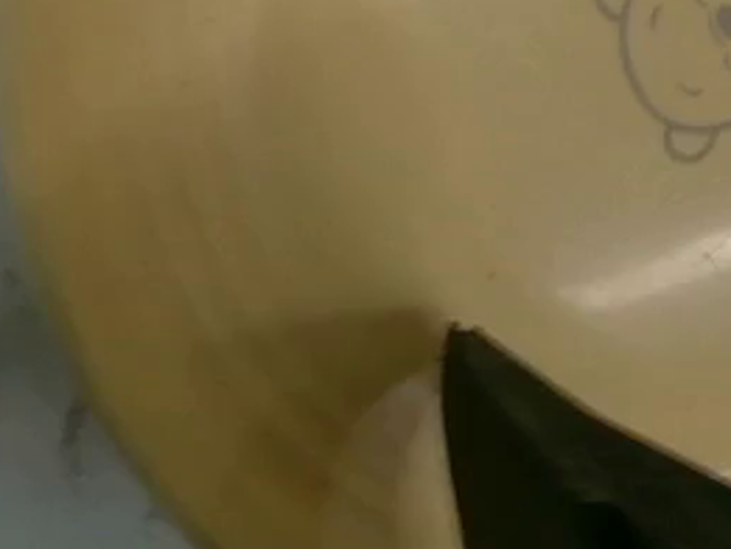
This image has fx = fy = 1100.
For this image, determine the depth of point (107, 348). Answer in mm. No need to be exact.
The depth is 131 mm.
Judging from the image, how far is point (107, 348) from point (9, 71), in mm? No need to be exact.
roughly 35 mm
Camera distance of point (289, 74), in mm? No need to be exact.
It's roughly 139 mm from the lens.
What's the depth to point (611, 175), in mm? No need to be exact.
153 mm or so.
